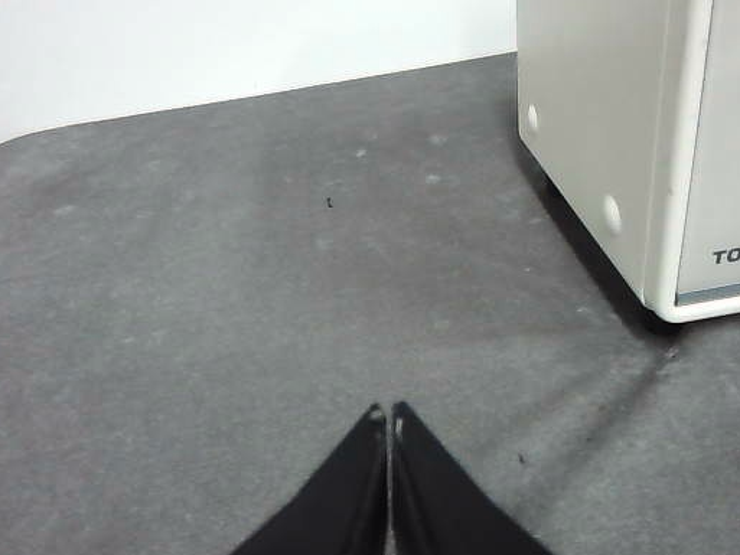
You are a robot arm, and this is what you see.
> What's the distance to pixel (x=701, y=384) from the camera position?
Looks like 27.2 cm.
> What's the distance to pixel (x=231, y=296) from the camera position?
Looks like 38.6 cm.
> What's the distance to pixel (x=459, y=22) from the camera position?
Looks like 67.1 cm.
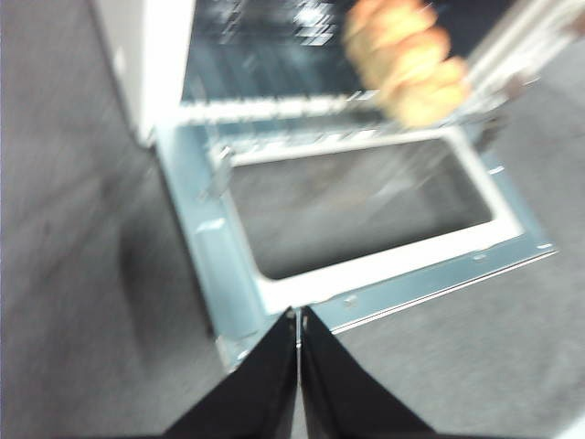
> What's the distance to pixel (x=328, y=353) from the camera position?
Looks like 9.9 cm.
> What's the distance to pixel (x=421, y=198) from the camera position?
Looks like 38.4 cm.
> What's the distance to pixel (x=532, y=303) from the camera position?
Looks like 37.1 cm.
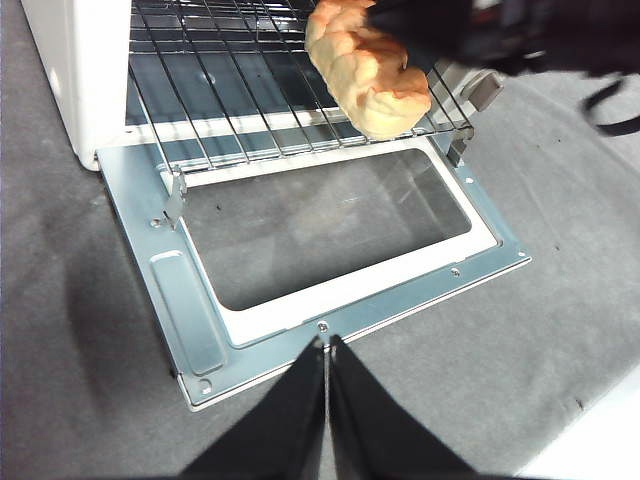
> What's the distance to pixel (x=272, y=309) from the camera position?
Looks like 25.7 cm.
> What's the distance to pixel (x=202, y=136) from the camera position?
Looks like 30.3 cm.
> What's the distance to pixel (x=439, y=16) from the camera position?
Looks like 26.1 cm.
